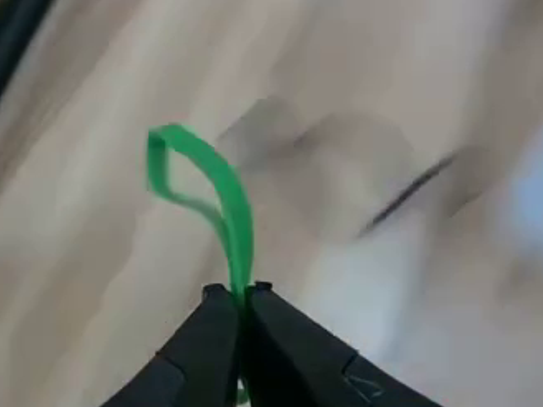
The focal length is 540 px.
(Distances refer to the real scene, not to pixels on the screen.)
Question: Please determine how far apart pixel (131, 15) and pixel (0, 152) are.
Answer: 10.3 cm

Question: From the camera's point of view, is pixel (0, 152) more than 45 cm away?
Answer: No

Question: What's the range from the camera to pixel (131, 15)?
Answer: 28.8 cm

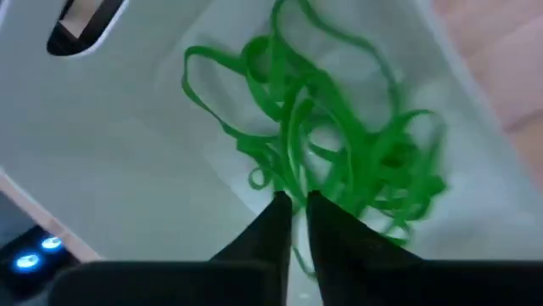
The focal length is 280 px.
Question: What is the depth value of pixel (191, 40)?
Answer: 13.6 cm

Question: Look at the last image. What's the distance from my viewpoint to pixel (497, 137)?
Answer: 12.9 cm

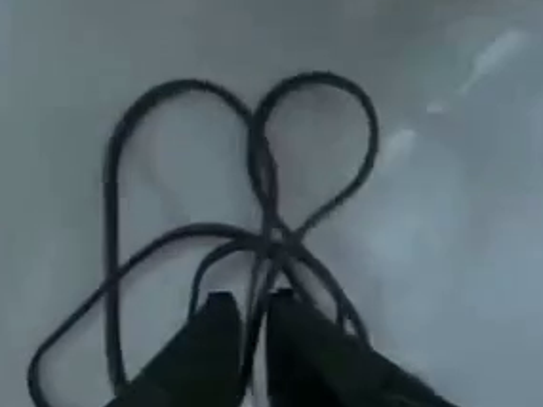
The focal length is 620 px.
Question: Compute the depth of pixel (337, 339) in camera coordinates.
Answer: 8.7 cm

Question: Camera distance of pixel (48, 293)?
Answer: 13.9 cm

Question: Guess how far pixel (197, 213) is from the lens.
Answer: 13.4 cm

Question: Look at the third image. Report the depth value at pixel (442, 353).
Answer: 14.4 cm

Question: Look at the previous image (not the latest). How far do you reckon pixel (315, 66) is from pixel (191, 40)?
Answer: 6.3 cm

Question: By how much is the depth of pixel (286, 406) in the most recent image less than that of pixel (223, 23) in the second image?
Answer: 4.4 cm

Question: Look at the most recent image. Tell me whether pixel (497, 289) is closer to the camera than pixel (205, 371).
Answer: No

